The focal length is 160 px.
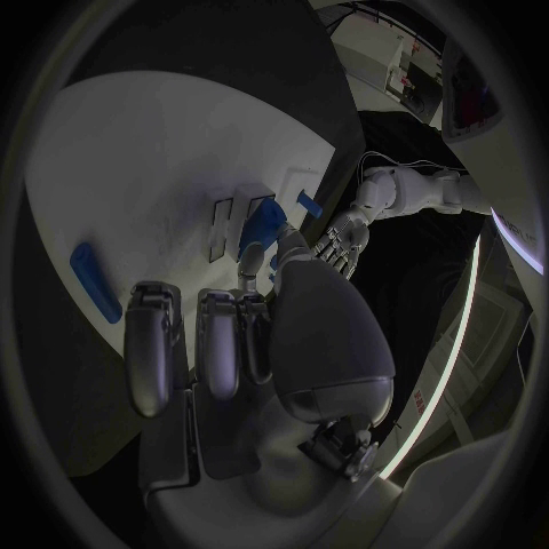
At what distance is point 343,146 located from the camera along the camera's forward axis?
0.29m

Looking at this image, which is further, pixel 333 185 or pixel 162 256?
pixel 333 185

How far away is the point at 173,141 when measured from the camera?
64 mm

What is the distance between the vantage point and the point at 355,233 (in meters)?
0.34

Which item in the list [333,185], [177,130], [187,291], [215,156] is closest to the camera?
[177,130]

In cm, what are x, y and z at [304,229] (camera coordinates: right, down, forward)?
(9.4, -10.0, 41.6)

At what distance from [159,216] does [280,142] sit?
124 millimetres

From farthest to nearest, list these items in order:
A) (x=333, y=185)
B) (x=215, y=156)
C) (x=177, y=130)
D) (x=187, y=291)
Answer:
(x=333, y=185) > (x=187, y=291) > (x=215, y=156) > (x=177, y=130)

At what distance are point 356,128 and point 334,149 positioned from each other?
134mm

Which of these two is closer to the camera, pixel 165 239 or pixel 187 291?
pixel 165 239

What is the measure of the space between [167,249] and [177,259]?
1.5 centimetres

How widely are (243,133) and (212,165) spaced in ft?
0.10

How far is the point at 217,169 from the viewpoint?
101 millimetres

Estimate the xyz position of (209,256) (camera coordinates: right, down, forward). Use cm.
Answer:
(-5.6, -1.3, 13.6)

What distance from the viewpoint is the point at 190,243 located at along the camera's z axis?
120mm

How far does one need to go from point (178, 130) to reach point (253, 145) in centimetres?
6.6

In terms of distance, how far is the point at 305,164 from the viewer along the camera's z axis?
199mm

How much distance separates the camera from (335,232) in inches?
14.39

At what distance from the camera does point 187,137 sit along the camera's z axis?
6.9 centimetres

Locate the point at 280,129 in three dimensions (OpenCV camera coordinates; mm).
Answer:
(10, -111, 124)

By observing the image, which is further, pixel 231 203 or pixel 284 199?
pixel 284 199

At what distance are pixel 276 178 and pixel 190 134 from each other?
0.369 feet

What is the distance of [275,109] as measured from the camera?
0.10 meters
